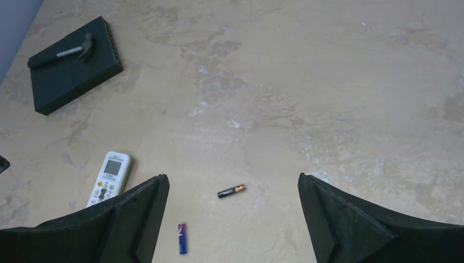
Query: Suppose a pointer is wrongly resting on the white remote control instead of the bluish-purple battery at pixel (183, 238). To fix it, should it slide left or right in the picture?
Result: right
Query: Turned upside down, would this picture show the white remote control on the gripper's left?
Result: no
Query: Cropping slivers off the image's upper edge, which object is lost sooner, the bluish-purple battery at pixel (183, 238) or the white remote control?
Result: the white remote control
